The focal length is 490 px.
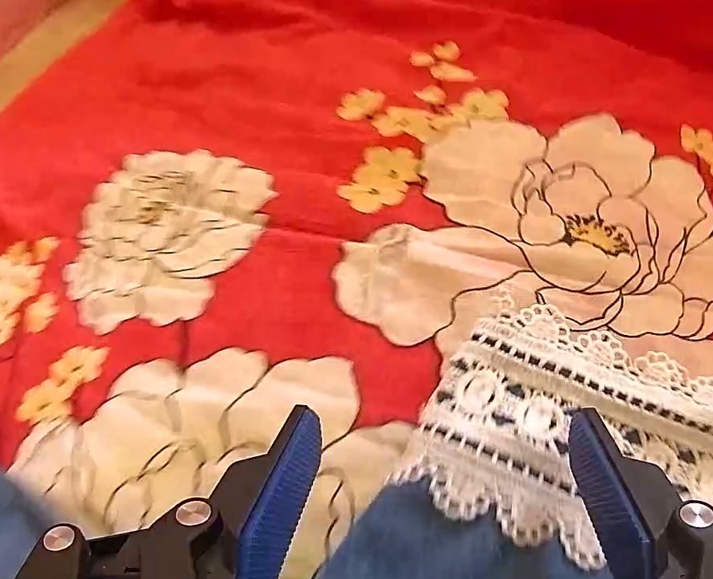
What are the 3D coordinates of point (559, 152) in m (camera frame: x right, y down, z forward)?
(0.090, -0.063, 0.201)

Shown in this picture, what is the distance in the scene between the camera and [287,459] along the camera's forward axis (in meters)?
0.101

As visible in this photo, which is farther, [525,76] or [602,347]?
[525,76]

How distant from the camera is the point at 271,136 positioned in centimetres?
24.3

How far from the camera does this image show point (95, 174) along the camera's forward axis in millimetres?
253

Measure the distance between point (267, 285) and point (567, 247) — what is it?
0.117m

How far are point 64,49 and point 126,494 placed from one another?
0.519 m

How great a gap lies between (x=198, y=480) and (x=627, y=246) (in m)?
0.179

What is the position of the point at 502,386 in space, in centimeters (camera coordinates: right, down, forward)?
(4.2, 2.8, 13.5)

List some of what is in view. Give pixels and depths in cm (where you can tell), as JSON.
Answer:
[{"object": "red floral bedspread", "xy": [529, 34], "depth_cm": 25.6}, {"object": "white lace hem", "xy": [609, 409]}]

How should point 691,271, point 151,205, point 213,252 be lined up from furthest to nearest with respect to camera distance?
point 151,205 → point 213,252 → point 691,271

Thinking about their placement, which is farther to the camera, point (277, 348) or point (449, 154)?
point (449, 154)

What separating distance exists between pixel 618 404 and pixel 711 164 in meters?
0.147

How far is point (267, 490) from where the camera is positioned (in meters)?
0.090

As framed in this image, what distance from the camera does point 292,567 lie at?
12.9cm

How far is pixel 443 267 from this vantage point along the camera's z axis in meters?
0.179

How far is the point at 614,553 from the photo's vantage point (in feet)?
0.238

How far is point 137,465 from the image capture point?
0.156 metres
